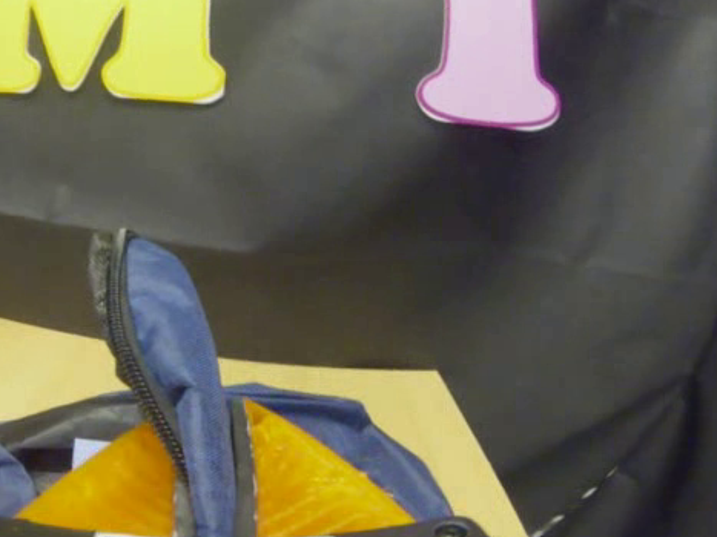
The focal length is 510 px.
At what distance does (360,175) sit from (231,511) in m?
0.48

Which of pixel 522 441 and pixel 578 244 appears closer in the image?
pixel 578 244

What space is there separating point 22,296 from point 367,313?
459mm

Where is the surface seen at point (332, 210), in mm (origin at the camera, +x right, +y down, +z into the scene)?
(-27, -72, 553)

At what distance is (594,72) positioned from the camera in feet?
1.68

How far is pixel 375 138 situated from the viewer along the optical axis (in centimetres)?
52.5

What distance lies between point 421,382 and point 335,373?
0.392 ft

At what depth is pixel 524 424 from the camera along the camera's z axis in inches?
26.68

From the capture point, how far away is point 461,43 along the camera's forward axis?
1.600 feet

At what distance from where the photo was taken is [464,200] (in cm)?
56.0

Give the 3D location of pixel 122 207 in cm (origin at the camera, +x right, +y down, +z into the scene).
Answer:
(-27.3, -8.0, 53.7)

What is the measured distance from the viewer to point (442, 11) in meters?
0.48

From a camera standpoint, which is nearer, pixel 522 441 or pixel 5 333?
pixel 5 333

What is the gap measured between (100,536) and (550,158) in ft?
1.91

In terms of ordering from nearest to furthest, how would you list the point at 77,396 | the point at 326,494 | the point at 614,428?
the point at 326,494, the point at 77,396, the point at 614,428

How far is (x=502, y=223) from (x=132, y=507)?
548 mm

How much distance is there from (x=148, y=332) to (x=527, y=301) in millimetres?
568

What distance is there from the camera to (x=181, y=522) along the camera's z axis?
3.18 inches

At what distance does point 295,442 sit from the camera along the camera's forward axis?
121mm

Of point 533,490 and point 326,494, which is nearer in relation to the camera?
point 326,494

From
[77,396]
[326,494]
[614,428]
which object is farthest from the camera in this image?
[614,428]

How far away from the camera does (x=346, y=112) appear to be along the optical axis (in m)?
0.52

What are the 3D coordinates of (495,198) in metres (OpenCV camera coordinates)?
(0.160, -0.086, 0.562)
